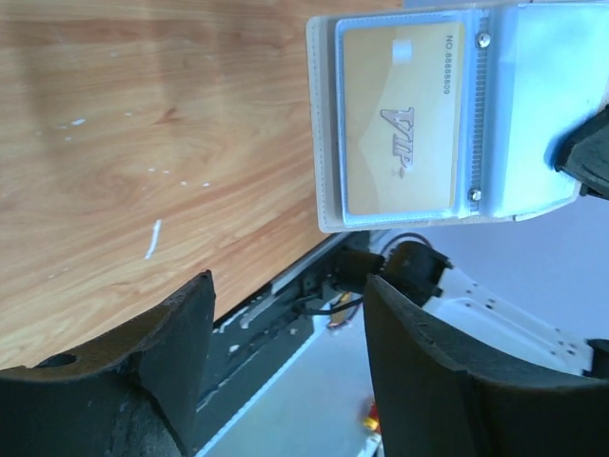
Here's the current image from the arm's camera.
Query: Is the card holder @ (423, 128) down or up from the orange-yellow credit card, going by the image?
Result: down
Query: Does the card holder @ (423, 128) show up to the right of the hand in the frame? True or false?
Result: true
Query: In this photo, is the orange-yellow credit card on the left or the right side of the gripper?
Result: right
